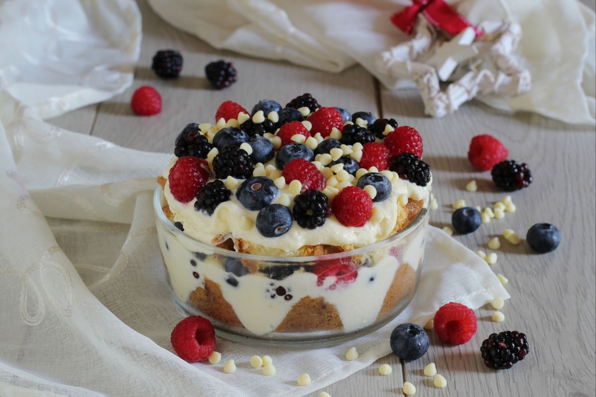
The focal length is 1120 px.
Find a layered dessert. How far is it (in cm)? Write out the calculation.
Pixel: (294, 218)
Opposite edges: (158, 225), (425, 213)
Apparent size = sqrt((425 - 158)^2 + (225 - 213)^2) = 267 px
True size ≈ 12.1 cm
Depth = focal length * true size / apparent size = 1120 * 12.1 / 267 = 50.8 cm
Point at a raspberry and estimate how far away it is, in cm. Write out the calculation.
Pixel: (193, 339)
Opposite edges: (190, 362), (196, 315)
Apparent size = sqrt((196 - 190)^2 + (362 - 315)^2) = 47 px
True size ≈ 2.1 cm
Depth = focal length * true size / apparent size = 1120 * 2.1 / 47 = 50.0 cm
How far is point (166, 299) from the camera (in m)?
0.56
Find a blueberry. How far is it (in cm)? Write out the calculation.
Pixel: (256, 192)
Opposite edges: (237, 197), (276, 187)
Apparent size = sqrt((276 - 237)^2 + (197 - 187)^2) = 40 px
True size ≈ 1.8 cm
Depth = focal length * true size / apparent size = 1120 * 1.8 / 40 = 50.4 cm
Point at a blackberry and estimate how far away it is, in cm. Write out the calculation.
Pixel: (504, 349)
Opposite edges: (482, 357), (527, 342)
Apparent size = sqrt((527 - 482)^2 + (357 - 342)^2) = 47 px
True size ≈ 2.2 cm
Depth = focal length * true size / apparent size = 1120 * 2.2 / 47 = 52.4 cm
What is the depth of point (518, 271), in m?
0.59
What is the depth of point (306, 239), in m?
0.49
